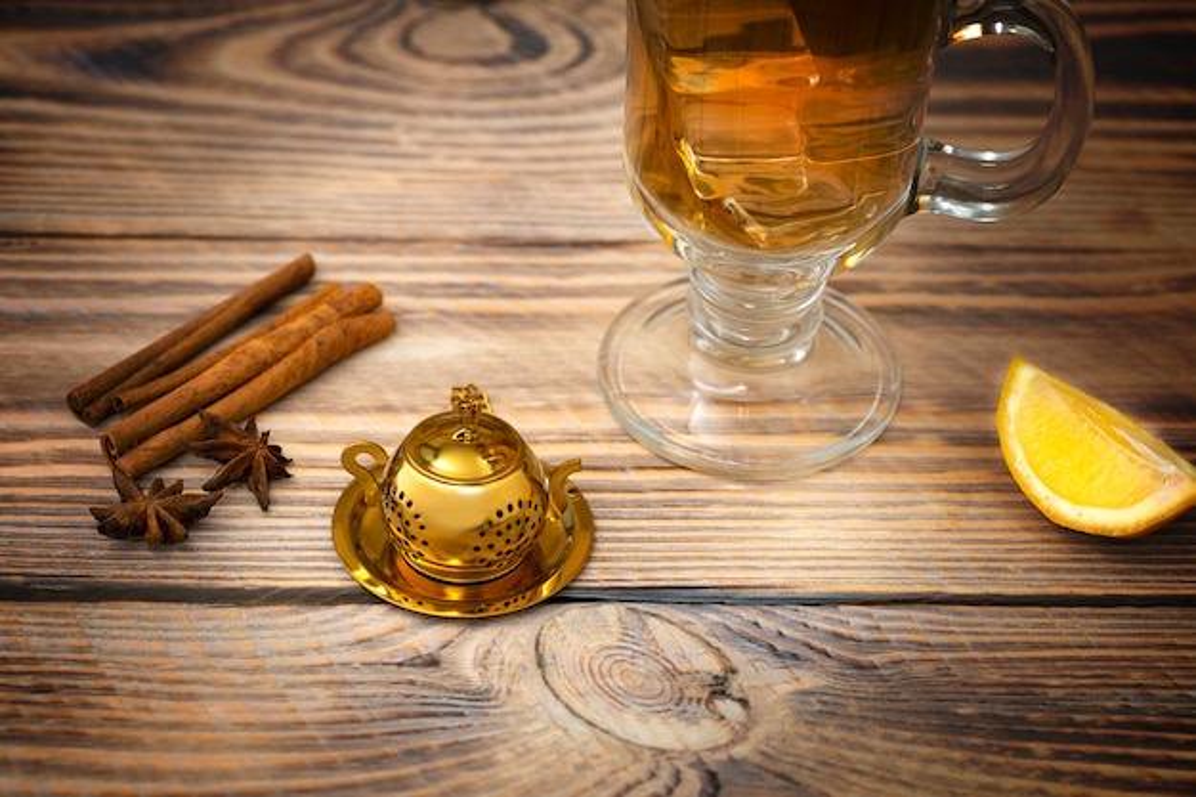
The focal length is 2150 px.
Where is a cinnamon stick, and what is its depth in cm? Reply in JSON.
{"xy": [264, 387], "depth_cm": 50.3}
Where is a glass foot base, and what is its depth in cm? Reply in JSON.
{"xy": [747, 394], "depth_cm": 51.2}
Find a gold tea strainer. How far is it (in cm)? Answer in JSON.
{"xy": [461, 516], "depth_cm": 44.5}
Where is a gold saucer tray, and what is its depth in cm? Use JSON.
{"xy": [459, 597], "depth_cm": 45.6}
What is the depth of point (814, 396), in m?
0.513
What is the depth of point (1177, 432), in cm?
50.6
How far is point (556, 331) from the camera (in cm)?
53.4
